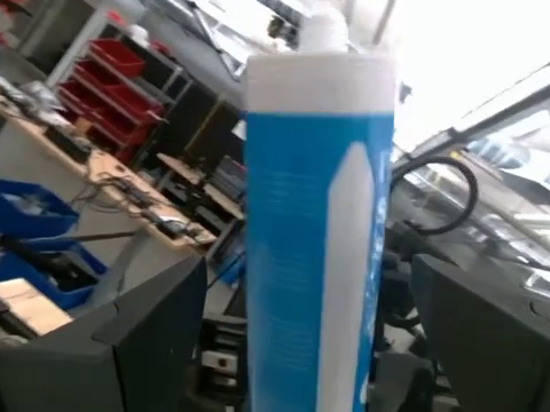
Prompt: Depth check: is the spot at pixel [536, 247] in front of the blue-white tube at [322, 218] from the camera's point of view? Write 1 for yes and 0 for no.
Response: 0

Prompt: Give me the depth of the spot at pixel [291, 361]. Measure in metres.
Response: 0.11 meters

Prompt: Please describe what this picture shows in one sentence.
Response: A blue and white tube stands upright between two dark gripper jaws, with a blurred workshop containing tables, red and blue bins, and metal framing in the background.

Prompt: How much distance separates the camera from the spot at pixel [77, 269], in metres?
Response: 2.19 meters

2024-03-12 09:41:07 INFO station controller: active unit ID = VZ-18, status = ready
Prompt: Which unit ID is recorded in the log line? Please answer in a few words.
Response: VZ-18

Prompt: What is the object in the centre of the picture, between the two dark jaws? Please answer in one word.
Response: Tube

